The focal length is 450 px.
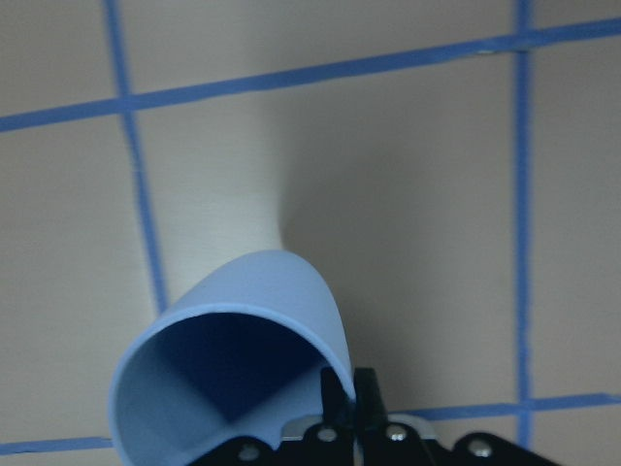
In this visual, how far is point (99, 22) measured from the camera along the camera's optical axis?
10.73 inches

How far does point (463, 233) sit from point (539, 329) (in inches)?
3.23

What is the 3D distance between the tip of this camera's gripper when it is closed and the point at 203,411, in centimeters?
6.5

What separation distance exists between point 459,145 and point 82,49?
239mm

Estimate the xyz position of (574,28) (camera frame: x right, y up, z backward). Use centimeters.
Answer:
(15.0, 11.7, -25.7)

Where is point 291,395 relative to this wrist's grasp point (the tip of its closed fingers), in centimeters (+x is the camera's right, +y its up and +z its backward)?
(-2.2, -1.5, -4.3)

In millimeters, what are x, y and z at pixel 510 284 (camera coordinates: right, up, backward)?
(126, -34, -288)

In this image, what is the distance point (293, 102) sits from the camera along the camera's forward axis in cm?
27.5

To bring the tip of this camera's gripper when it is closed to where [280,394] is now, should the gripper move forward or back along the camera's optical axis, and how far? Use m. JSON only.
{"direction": "forward", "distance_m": 0.045}

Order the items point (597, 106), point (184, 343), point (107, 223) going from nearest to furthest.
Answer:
point (184, 343) → point (597, 106) → point (107, 223)

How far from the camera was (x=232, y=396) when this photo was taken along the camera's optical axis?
7.90 inches

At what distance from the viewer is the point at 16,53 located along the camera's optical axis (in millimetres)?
279

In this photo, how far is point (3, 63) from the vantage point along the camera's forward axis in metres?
0.281

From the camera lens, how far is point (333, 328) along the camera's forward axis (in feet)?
0.522

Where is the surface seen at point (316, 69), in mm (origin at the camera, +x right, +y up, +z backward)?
(1, 98, -270)

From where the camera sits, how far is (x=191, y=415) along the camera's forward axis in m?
0.180

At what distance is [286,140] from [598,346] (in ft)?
0.794

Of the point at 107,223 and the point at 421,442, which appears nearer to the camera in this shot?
the point at 421,442

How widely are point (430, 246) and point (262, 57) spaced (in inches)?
6.14

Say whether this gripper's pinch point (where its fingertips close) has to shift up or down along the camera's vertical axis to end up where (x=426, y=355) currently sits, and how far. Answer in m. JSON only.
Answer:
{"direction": "down", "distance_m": 0.024}

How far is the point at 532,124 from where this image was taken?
0.883 feet

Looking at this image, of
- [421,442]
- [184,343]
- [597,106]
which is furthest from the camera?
[597,106]

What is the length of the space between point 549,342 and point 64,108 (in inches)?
13.65

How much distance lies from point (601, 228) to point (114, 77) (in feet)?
1.038

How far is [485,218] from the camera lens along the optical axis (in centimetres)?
28.1

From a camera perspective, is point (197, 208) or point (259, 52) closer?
point (259, 52)

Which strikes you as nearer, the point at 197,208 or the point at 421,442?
the point at 421,442
